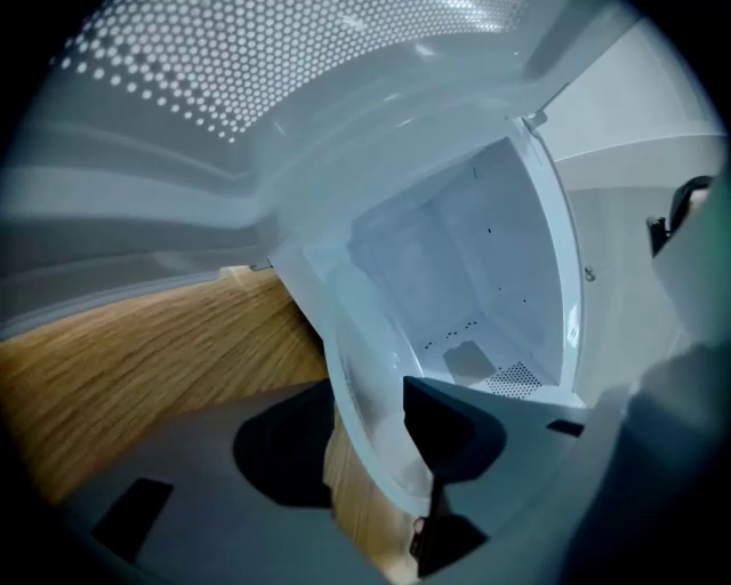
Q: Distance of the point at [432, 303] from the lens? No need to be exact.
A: 36 centimetres
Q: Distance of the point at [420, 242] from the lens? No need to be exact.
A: 33 centimetres
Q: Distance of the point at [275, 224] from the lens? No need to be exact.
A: 8 centimetres
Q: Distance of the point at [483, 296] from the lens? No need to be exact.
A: 31 centimetres
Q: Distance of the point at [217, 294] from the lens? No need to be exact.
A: 9 centimetres
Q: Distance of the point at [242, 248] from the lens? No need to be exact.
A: 7 centimetres
